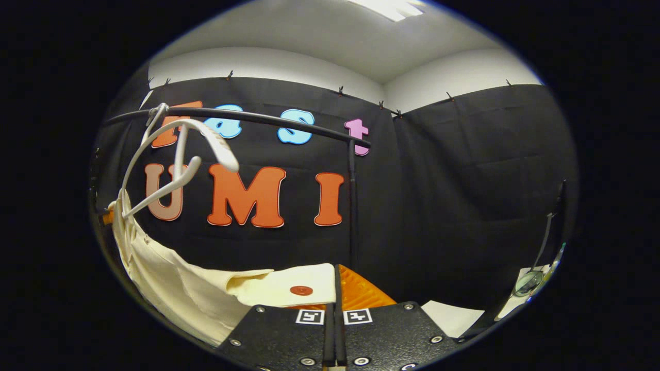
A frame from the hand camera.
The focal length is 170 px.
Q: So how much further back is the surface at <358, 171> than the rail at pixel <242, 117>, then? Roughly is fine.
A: 78 cm
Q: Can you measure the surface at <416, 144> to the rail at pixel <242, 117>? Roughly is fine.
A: 127 cm
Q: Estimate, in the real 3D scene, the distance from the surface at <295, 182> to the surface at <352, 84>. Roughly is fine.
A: 219 cm
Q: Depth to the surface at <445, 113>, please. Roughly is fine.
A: 92 cm
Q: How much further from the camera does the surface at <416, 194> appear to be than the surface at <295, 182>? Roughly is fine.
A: 28 cm
